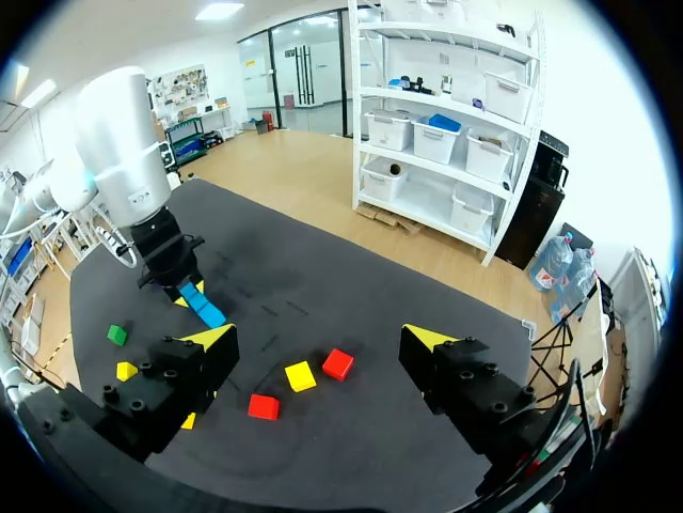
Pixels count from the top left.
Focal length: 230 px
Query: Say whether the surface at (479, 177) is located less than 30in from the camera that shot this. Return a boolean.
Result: False
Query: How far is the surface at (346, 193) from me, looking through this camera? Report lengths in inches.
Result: Approximately 77.4in
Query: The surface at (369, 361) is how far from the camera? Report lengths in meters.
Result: Approximately 0.287m
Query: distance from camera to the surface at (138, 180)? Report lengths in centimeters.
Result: Approximately 17.9cm
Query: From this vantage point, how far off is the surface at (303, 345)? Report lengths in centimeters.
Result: Approximately 31.2cm
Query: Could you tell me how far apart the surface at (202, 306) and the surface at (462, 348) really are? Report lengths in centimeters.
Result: Approximately 37.2cm
